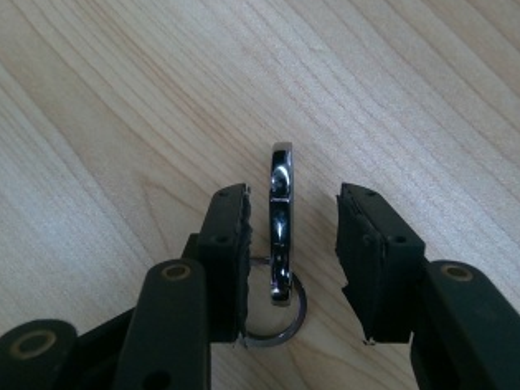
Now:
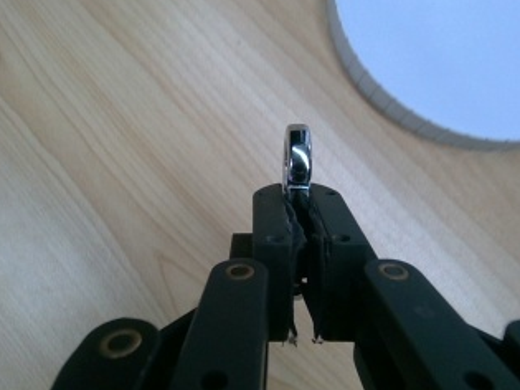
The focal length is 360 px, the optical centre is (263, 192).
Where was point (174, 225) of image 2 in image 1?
[160, 135]
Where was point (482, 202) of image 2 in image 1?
out of view
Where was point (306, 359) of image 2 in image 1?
hidden
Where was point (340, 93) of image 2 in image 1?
out of view
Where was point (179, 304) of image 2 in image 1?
[174, 248]
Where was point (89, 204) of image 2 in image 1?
[40, 110]
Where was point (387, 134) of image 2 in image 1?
out of view
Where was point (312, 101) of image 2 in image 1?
out of view
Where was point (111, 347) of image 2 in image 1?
on the gripper
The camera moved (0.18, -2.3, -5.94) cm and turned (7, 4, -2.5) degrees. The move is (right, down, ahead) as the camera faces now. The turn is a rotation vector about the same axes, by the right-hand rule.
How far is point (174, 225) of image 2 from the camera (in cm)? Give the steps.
Same point in image 1: (160, 135)
Lens distortion: small
With the camera's turn undone = (160, 135) rotated by (-7, -4, 2.5) degrees = (135, 174)
Parallax in y = 174 - 225 = -51 px
Pixels from centre = 174 - 192 = -18 px
Depth = (focal length · move down - pixels from centre · move ahead) / parallax = (360 · (-2.3) - (-18) · (-5.94)) / (-51) = (-828 - 106.92) / (-51) = -934.92 / (-51) = 18.3 cm
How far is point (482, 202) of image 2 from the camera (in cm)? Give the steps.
Same point in image 1: out of view, so can't triangulate
Depth by eye ≈ 18.6 cm
